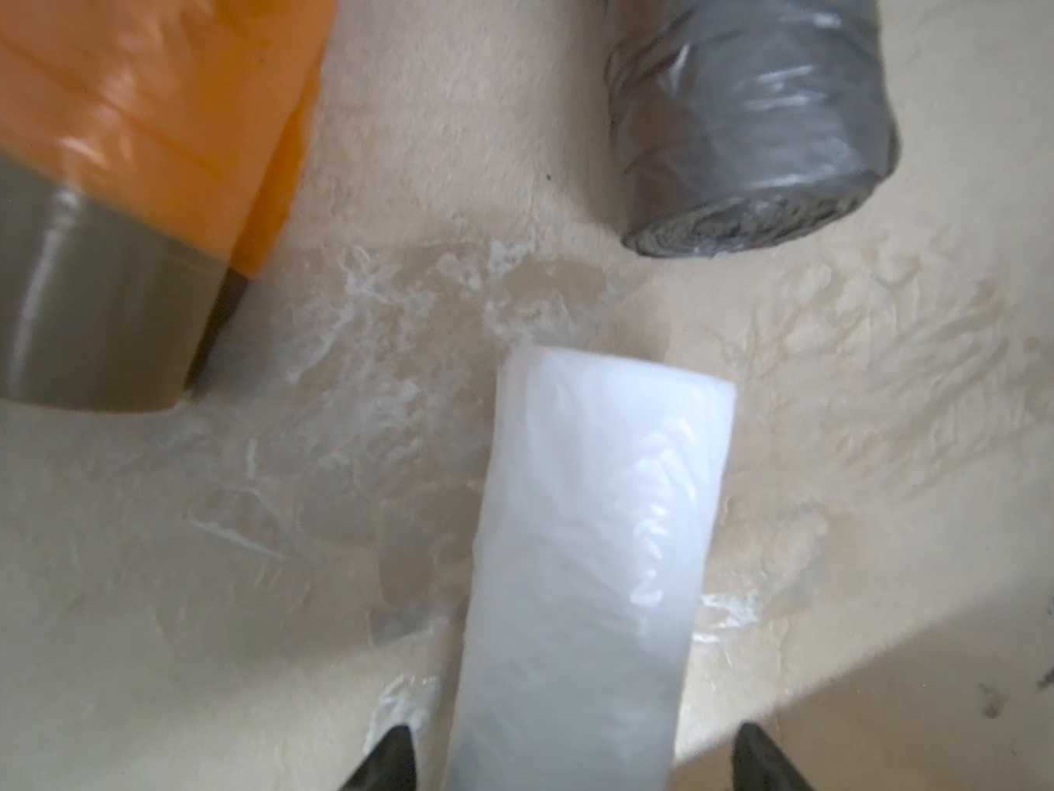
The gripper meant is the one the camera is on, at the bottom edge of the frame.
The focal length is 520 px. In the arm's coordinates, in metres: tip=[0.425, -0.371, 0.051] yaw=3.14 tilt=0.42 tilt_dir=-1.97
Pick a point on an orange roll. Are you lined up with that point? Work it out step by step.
Orange roll: at (100, 120)
Going straight down, the gripper lands at: (577, 744)
Gap right in the picture ~ -0.064 m
Gap up in the picture ~ 0.094 m
Picture right, in the arm's axes = (cos(yaw), sin(yaw)) = (cos(3.14), sin(3.14)) = (-1.000, 0.002)
Picture up, in the arm's axes = (-sin(yaw), cos(yaw)) = (-0.002, -1.000)
Move = gap right * picture right + gap up * picture up = -0.064 * (-1.000, 0.002) + 0.094 * (-0.002, -1.000) = (0.064, -0.094) m
Target = tip + move = (0.425, -0.371) + (0.064, -0.094) = (0.489, -0.465) m
Distance to move = sqrt(0.064**2 + (-0.094)**2) = 0.114 m
Lined up (within 0.02 m)? 0.114 >= 0.02, so no
